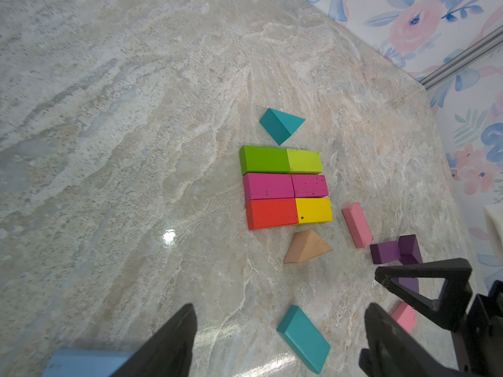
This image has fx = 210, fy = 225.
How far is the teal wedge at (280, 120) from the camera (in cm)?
24.6
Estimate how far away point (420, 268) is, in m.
0.203
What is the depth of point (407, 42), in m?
0.594
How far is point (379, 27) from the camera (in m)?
0.541
